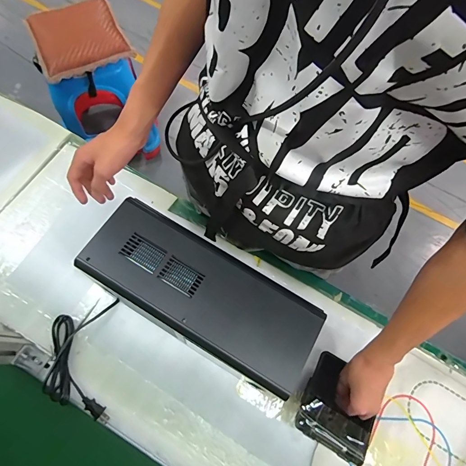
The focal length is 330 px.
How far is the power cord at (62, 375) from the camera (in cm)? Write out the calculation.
Opposite edges: (112, 302), (97, 420)
Actual size: about 20.8 cm
Size in the image = sqrt((112 - 97)^2 + (420 - 302)^2) = 119 px
Distance = focal length * actual size / size in the image = 330 * 20.8 / 119 = 57.7 cm
